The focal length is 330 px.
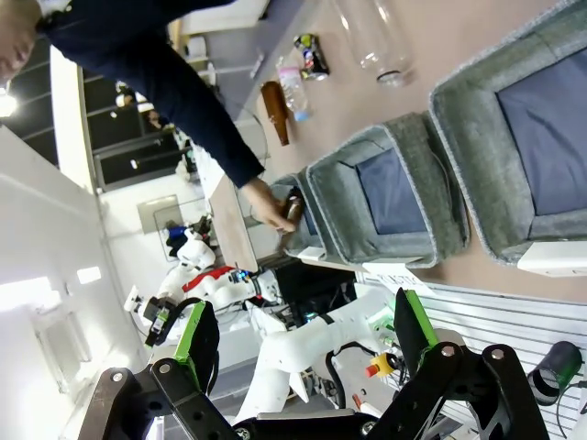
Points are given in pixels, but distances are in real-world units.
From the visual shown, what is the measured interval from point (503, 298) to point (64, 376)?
115.99 inches

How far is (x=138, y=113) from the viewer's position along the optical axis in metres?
4.813

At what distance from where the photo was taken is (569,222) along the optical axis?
0.963ft

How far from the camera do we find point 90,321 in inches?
126.68

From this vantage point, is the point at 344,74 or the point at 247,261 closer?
the point at 344,74

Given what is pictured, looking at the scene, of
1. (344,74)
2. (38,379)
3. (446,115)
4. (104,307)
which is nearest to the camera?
(446,115)

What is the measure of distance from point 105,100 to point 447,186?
18.139 feet

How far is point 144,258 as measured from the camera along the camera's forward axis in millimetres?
5289

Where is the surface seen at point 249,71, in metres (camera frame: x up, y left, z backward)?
(1.679, 0.482, -3.349)

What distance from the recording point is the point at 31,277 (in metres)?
2.232

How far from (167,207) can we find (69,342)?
3.238 metres

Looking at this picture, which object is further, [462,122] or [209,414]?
[462,122]

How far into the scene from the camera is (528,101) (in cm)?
30.5

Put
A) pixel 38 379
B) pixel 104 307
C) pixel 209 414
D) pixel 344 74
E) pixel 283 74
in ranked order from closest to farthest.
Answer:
pixel 209 414 → pixel 344 74 → pixel 283 74 → pixel 38 379 → pixel 104 307

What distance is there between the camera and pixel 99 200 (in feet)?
15.965

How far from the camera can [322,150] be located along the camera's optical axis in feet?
2.703

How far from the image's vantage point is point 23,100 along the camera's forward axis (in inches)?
141.73

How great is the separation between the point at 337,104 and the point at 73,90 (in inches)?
201.26

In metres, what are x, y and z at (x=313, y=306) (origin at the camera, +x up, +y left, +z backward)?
(-0.566, -0.140, -2.306)

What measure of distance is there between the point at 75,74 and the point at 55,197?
2085 millimetres

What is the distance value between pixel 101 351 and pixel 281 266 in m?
2.644

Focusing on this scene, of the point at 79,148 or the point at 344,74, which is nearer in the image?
the point at 344,74

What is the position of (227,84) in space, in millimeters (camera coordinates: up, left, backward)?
(1882, 870, -4115)
